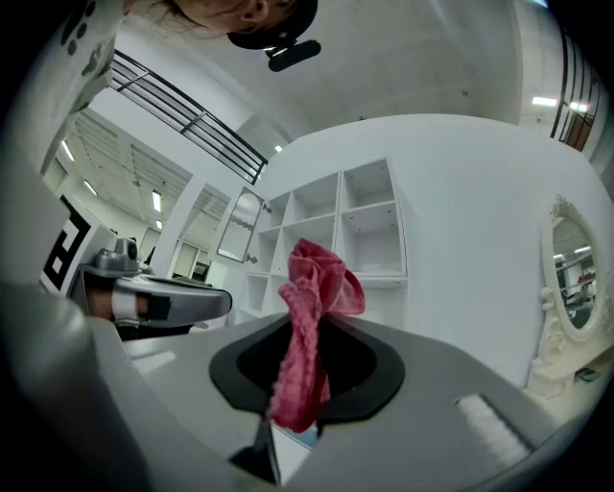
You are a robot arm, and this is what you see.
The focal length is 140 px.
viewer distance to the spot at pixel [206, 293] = 0.10 meters
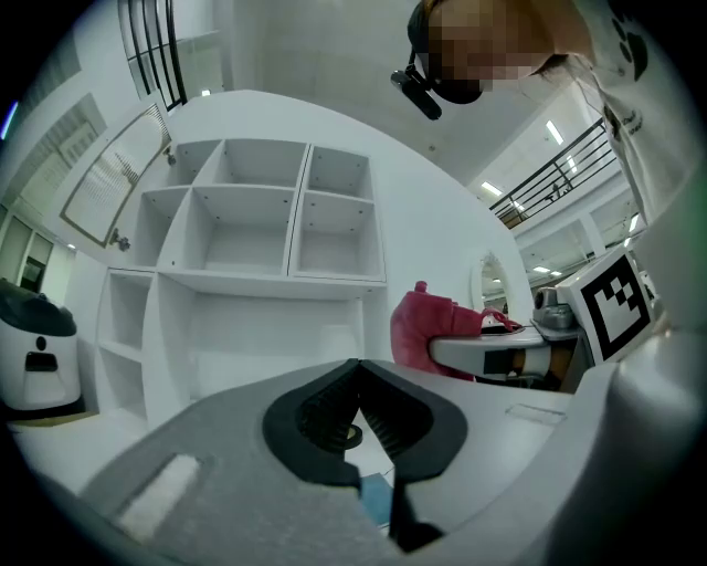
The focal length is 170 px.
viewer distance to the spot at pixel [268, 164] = 0.66 meters
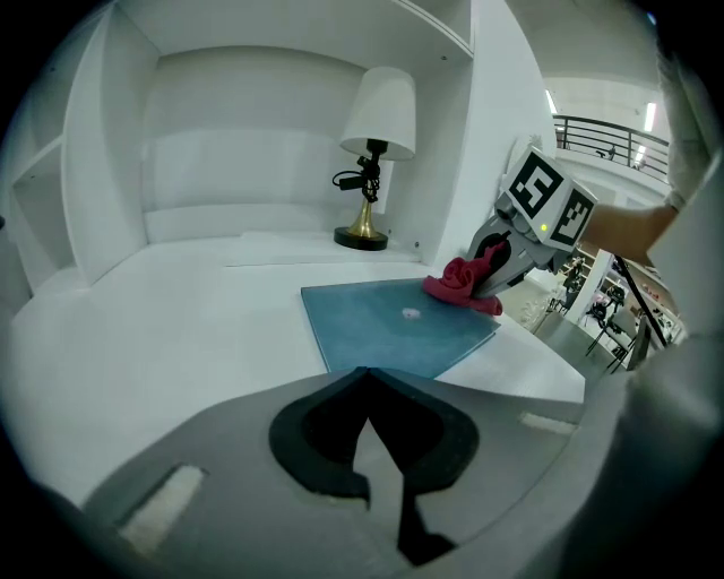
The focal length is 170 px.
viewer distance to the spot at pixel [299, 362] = 0.12 meters
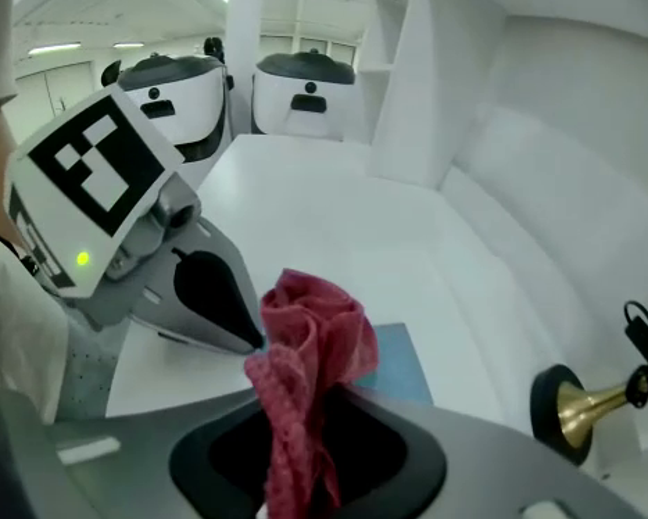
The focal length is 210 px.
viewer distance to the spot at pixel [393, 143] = 0.45 meters
